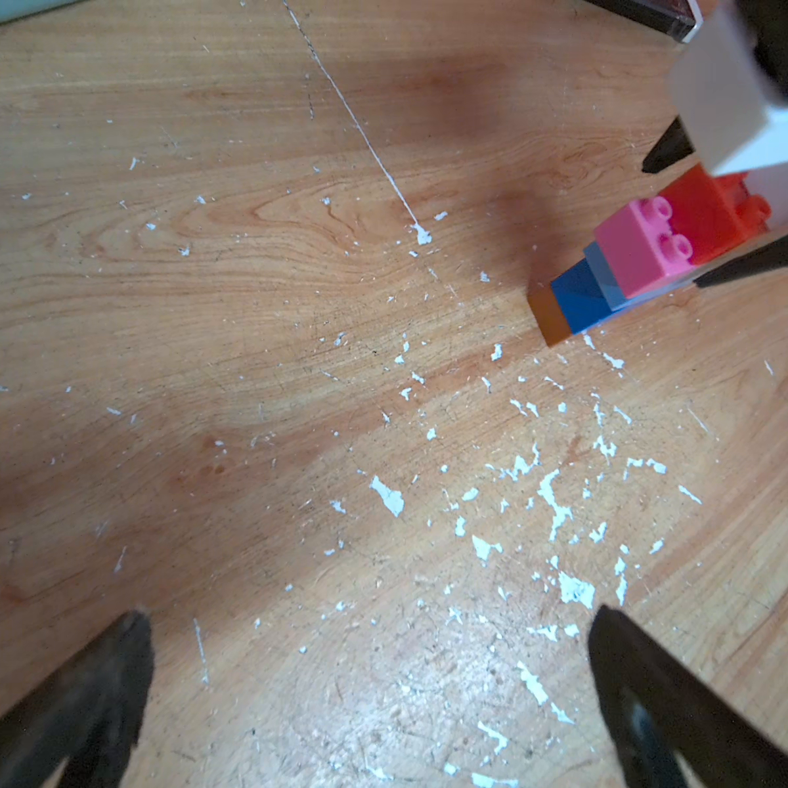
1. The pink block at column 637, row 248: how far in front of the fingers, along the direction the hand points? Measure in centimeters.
12.3 cm in the pointing direction.
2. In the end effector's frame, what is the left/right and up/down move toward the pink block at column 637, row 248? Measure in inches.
The in-plane displacement from the gripper axis to the pink block at column 637, row 248 amounts to 4.4 in to the right and 2.0 in up.
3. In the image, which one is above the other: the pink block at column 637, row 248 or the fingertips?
The pink block at column 637, row 248 appears above the fingertips in the image.
